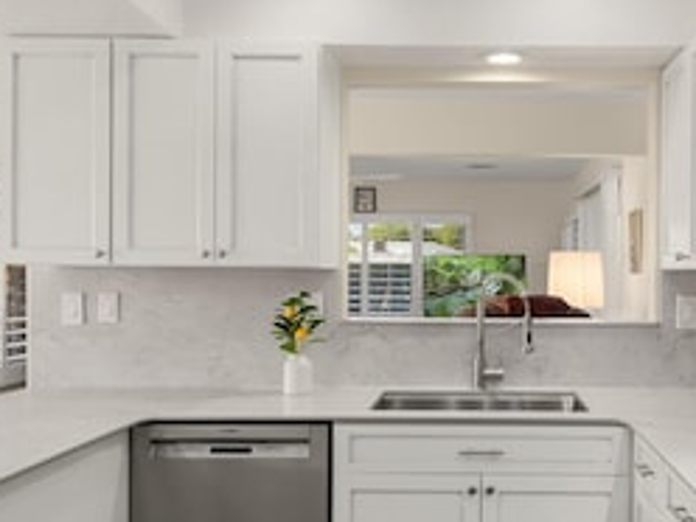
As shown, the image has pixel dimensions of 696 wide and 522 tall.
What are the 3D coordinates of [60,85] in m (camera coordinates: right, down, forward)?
(-0.94, -0.59, 3.30)

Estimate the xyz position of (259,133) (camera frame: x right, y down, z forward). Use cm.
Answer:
(-28, -43, 322)

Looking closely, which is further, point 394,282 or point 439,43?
point 394,282

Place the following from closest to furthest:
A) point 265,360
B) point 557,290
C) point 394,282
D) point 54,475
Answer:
1. point 54,475
2. point 265,360
3. point 557,290
4. point 394,282

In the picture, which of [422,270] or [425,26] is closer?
[425,26]

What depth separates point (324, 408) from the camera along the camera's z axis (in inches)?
118

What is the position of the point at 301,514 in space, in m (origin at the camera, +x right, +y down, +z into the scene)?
(-0.13, 0.76, 2.86)

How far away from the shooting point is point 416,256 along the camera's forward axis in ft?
29.2

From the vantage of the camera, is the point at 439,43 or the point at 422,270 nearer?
the point at 439,43

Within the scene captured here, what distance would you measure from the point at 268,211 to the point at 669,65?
152 centimetres

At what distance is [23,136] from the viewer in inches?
130

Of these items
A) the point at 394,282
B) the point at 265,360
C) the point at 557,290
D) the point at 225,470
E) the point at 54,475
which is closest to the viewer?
the point at 54,475

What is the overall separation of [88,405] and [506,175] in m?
6.01

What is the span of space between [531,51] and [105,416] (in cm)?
185

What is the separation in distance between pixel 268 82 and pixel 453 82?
2.59 ft

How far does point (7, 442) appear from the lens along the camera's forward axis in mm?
2484

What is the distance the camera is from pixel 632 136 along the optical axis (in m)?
5.66

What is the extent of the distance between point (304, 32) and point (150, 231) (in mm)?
855

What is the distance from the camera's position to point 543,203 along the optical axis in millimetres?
8896

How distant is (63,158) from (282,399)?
1090 mm

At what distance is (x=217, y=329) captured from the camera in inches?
139

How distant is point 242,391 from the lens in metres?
3.44

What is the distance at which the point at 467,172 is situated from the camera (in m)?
8.34
